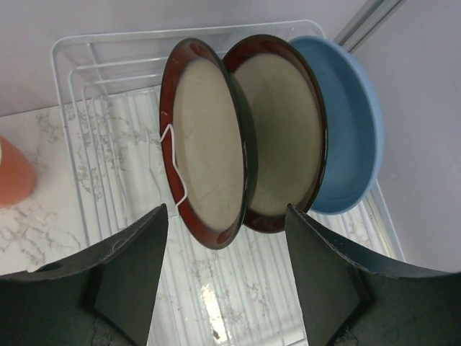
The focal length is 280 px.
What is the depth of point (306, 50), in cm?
29.2
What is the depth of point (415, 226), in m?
0.44
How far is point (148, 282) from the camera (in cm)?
11.4
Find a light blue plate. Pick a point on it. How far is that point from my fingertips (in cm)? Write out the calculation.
Where the fingertips would meet: pixel (225, 213), depth ≈ 14.9 cm
Light blue plate: pixel (353, 122), depth ≈ 26.9 cm
Forward = object depth - fingertip depth = 26.9 - 14.9 = 12.0 cm
Right of the fingertips ≈ 12.1 cm
Down from the fingertips ≈ -6.9 cm
Straight-line distance = √(forward² + right² + down²) = √(12.0² + 12.1² + (-6.9)²) = 18.4 cm
